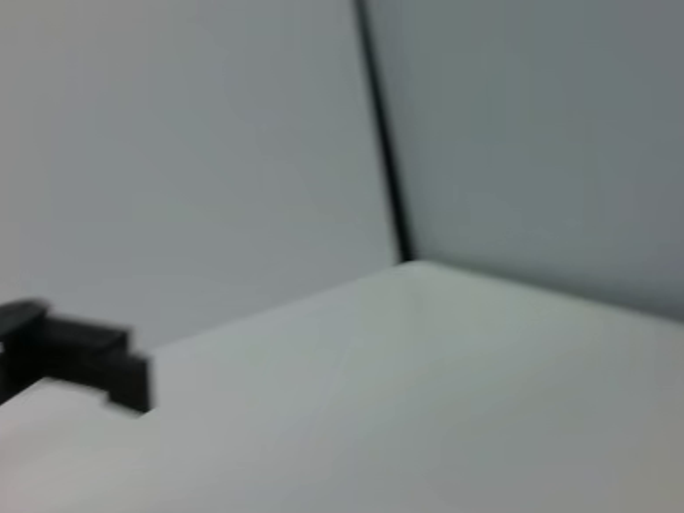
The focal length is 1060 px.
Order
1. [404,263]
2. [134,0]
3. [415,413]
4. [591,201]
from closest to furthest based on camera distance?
[415,413]
[591,201]
[134,0]
[404,263]

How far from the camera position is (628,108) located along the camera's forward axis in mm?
641

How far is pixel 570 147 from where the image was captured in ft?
2.31

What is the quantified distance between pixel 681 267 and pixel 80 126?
1.470 ft

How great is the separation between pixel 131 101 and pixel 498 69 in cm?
28.4

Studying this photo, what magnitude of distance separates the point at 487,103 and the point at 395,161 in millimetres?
174

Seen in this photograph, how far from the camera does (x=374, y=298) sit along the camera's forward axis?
0.86 meters

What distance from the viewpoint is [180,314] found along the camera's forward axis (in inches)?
34.27

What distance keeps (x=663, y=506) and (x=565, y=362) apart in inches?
7.27

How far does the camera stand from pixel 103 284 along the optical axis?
835 mm

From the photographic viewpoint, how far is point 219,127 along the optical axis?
86.6 centimetres

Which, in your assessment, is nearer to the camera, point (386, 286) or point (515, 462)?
point (515, 462)

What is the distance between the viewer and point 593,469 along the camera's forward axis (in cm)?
49.9

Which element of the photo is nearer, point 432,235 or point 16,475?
point 16,475

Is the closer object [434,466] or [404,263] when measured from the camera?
[434,466]

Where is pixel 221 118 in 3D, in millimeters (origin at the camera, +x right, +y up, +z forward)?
(-98, 112, 866)

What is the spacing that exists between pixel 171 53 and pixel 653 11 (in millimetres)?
393

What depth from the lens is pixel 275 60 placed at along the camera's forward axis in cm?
88.5

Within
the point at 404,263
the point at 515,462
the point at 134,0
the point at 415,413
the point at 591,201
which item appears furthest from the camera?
the point at 404,263

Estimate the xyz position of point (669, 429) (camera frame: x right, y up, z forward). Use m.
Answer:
(0.158, -0.083, 0.519)

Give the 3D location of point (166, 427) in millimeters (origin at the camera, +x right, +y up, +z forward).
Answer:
(-108, -105, 673)

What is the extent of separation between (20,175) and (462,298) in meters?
0.34

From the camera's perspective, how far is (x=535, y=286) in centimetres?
79.7
